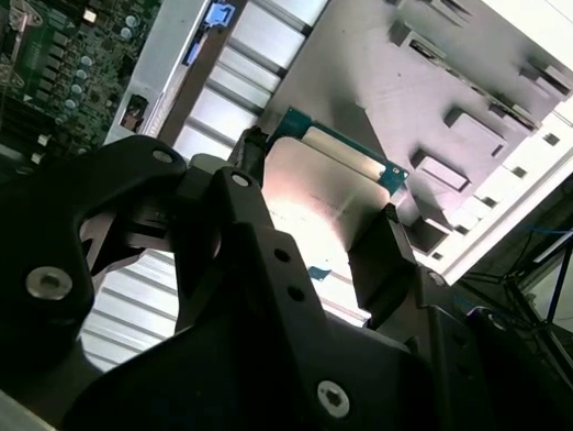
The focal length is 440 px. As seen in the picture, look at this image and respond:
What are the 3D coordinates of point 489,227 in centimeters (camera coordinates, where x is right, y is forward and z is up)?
(21.3, 46.2, -1.2)

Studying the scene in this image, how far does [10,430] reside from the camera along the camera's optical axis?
0.193 ft

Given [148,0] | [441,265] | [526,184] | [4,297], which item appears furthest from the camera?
[441,265]

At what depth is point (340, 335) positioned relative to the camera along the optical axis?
0.083 m

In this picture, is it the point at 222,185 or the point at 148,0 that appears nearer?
the point at 222,185

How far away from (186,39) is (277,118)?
0.190 meters

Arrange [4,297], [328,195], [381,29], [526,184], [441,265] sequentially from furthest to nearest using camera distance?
[441,265], [526,184], [381,29], [328,195], [4,297]

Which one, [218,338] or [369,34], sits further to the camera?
[369,34]

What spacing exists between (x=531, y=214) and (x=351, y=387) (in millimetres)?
1568

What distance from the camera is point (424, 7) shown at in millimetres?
340

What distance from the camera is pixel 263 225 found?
9.9cm

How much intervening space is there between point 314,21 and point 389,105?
0.095 meters

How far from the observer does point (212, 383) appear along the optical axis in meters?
0.066

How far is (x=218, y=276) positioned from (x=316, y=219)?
62 millimetres

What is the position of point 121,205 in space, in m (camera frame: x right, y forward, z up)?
(-0.037, 0.096, 0.002)

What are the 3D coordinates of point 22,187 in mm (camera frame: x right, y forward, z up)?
(-50, 80, 5)

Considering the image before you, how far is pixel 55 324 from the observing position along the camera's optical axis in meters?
0.063

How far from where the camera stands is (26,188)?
80 millimetres

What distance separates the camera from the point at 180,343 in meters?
0.069

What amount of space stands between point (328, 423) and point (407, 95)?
14.08 inches

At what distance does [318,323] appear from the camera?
0.254 feet

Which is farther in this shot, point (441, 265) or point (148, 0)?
point (441, 265)
